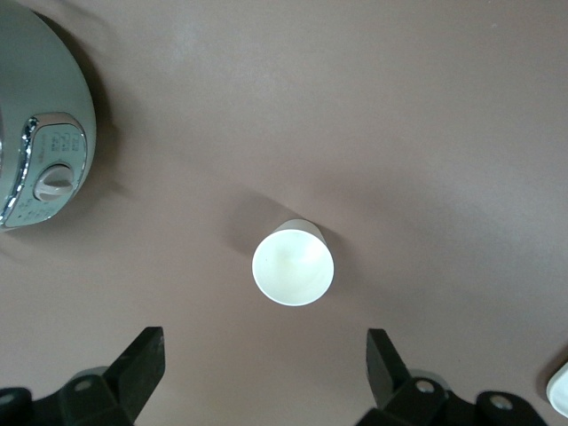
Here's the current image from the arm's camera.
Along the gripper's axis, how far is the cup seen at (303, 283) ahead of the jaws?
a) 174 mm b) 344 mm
a
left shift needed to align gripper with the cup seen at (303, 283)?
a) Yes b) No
b
